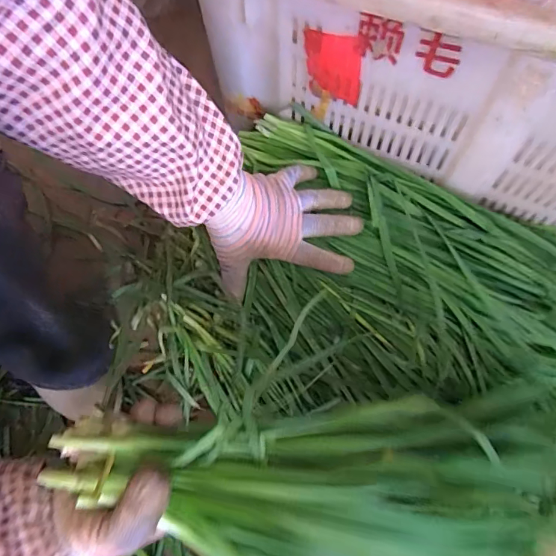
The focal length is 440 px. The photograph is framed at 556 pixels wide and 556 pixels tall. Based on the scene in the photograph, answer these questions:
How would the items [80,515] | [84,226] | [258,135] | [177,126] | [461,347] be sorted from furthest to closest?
[84,226] > [258,135] > [461,347] > [177,126] > [80,515]

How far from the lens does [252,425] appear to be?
282mm

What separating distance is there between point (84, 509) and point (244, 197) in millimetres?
273

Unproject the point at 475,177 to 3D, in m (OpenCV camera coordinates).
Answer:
(0.207, -0.104, 0.477)

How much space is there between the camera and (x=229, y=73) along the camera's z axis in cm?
49.6

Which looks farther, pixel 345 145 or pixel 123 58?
pixel 345 145

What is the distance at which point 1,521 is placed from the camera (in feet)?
0.877

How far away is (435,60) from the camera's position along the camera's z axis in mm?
383

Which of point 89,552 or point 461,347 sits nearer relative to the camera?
point 89,552

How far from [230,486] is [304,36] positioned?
375 mm

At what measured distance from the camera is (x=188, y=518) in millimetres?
269

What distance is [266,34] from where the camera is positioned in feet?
1.396

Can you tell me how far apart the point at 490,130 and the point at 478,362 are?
0.224 meters

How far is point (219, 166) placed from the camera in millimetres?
369

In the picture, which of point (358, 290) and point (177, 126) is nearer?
point (177, 126)

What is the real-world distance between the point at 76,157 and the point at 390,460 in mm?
305

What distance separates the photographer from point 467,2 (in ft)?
1.041

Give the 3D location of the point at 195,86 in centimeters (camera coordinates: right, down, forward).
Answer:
(-6.4, -14.7, 35.4)

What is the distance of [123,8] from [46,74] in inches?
2.40

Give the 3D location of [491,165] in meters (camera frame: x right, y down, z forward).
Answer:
(0.213, -0.110, 0.455)

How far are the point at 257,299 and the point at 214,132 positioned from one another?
18.3 cm

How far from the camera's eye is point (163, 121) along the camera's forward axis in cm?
30.7

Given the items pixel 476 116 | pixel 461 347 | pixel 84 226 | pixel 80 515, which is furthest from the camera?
pixel 84 226
